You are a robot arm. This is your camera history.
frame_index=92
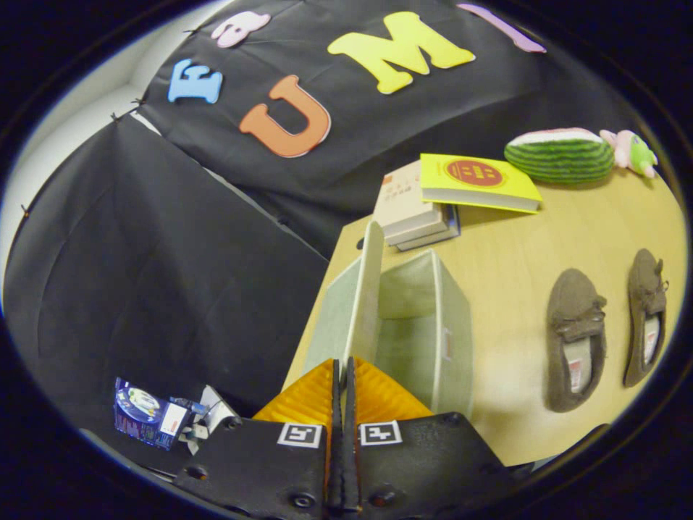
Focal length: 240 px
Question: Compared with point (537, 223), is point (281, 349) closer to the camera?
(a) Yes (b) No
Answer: (b) No

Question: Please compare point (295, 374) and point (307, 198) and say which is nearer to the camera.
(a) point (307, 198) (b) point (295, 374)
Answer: (b) point (295, 374)

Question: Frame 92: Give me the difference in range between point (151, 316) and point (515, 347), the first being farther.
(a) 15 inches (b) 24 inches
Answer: (a) 15 inches

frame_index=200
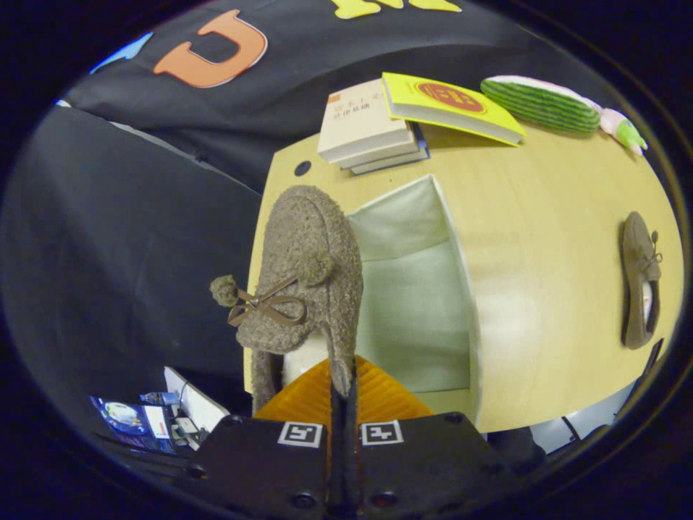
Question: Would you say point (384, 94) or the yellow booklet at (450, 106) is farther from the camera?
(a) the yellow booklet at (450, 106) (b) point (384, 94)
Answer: (b) point (384, 94)

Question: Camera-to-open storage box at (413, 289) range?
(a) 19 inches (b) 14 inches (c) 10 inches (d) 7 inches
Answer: (b) 14 inches

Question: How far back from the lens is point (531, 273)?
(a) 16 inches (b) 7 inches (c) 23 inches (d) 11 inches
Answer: (d) 11 inches

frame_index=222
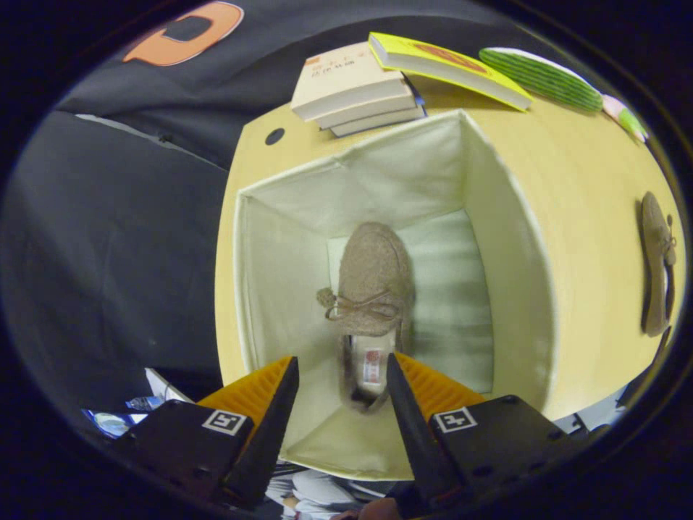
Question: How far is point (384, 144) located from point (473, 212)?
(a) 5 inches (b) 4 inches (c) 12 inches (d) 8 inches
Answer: (a) 5 inches

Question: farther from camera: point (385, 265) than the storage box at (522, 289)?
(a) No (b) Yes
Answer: (b) Yes

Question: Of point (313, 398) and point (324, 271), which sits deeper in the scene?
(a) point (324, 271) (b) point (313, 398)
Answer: (a) point (324, 271)

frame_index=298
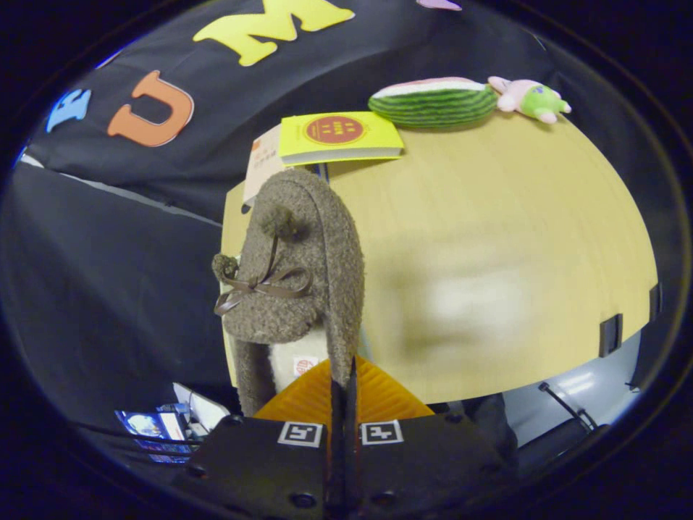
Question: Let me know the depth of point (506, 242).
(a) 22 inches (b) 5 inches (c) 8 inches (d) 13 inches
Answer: (d) 13 inches

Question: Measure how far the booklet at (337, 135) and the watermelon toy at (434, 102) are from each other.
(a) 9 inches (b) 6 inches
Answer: (a) 9 inches

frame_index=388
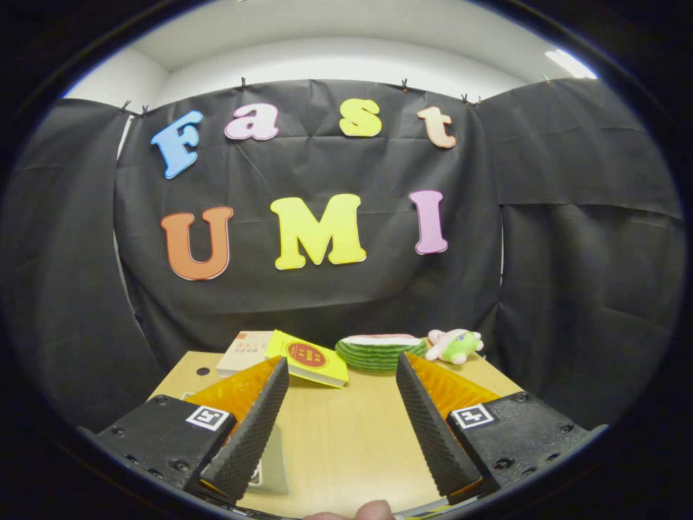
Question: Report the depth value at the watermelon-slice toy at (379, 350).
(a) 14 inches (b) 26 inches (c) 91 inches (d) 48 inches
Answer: (b) 26 inches

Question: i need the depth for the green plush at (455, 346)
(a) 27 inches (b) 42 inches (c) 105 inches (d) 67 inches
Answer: (a) 27 inches

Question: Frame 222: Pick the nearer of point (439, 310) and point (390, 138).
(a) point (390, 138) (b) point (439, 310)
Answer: (a) point (390, 138)

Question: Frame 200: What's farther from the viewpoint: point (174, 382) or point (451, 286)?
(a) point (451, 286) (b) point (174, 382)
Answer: (b) point (174, 382)

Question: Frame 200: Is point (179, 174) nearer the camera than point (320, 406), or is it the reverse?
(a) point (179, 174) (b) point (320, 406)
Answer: (b) point (320, 406)

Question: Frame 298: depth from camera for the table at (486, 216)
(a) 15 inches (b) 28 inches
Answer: (a) 15 inches

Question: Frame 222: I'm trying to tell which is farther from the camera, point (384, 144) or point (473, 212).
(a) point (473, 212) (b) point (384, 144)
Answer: (a) point (473, 212)

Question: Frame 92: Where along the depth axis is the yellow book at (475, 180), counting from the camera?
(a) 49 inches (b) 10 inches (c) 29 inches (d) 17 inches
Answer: (d) 17 inches

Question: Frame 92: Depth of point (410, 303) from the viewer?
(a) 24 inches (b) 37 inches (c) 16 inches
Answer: (c) 16 inches

